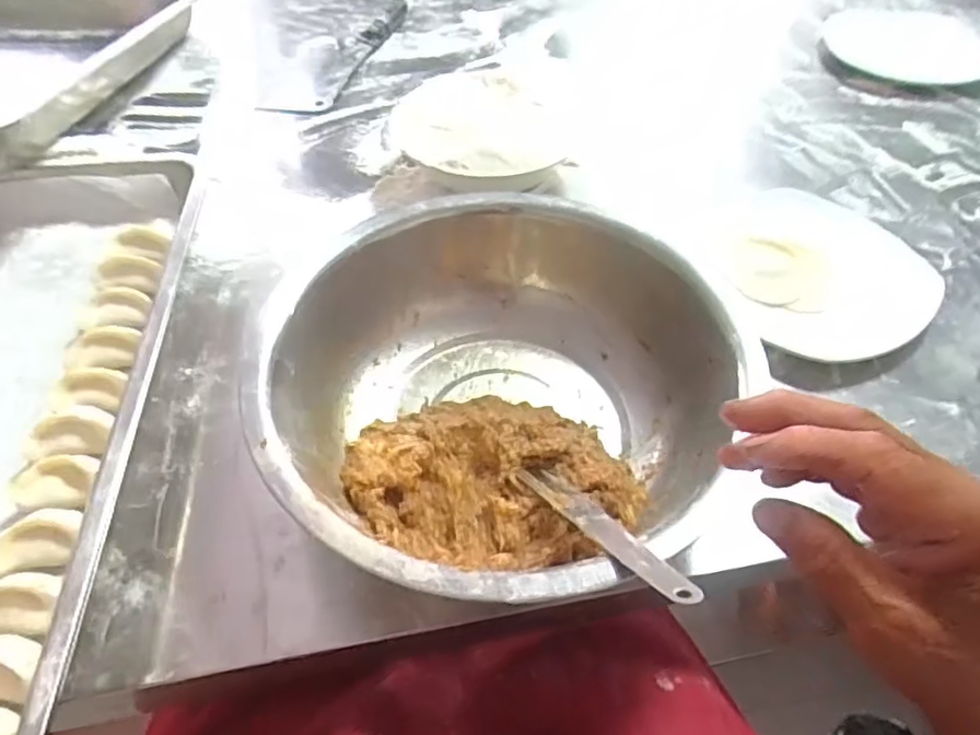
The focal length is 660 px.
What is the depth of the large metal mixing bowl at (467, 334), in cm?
40.4
